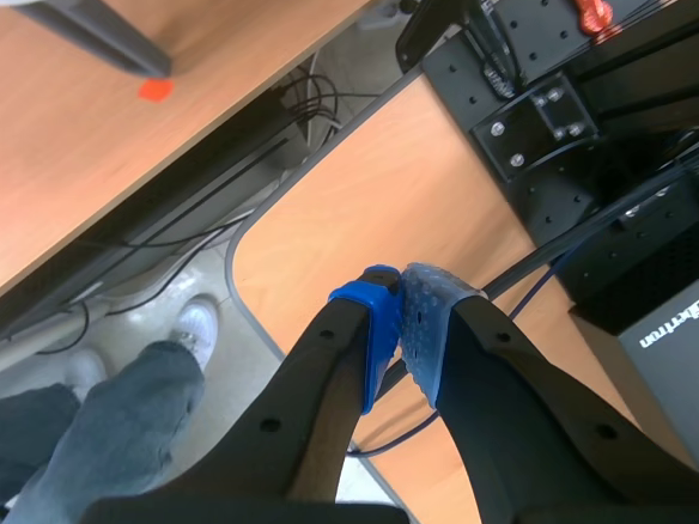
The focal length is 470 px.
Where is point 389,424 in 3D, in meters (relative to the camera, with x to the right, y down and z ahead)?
(0.037, 0.150, 0.430)

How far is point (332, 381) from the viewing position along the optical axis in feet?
0.266

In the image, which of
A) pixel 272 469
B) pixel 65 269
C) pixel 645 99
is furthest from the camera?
pixel 65 269

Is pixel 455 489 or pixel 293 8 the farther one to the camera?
pixel 455 489

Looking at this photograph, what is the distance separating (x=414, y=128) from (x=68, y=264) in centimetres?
45.7

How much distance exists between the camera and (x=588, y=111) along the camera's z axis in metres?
0.334

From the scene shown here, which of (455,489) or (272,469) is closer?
(272,469)

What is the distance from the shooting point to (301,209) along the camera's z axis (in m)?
0.400

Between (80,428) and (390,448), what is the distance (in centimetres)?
72.2

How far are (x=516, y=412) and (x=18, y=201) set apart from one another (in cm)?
45.9

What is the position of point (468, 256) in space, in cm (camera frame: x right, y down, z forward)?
(10.4, -0.5, 41.1)

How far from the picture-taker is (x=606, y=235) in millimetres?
398

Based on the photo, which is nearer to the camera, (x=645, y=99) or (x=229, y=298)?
(x=645, y=99)

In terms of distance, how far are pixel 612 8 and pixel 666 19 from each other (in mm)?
140

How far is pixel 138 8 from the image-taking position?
1.276 feet

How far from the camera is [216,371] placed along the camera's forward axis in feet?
3.944

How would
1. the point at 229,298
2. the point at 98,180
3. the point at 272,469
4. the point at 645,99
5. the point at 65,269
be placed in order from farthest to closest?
the point at 229,298 → the point at 65,269 → the point at 98,180 → the point at 645,99 → the point at 272,469

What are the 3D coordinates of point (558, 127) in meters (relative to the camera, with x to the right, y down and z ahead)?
(0.161, -0.104, 0.359)

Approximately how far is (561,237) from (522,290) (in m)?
0.064

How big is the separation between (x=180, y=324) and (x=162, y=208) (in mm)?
638

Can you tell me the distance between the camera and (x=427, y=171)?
15.76 inches

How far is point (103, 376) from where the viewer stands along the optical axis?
1181mm

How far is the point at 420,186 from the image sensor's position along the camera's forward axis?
1.319ft
